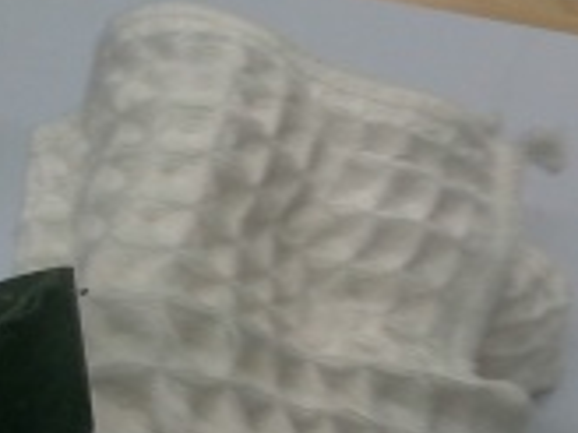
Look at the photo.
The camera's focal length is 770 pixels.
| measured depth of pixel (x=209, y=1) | 39.6 cm |
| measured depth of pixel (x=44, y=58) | 36.0 cm |
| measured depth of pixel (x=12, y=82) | 34.4 cm |
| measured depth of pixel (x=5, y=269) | 25.1 cm |
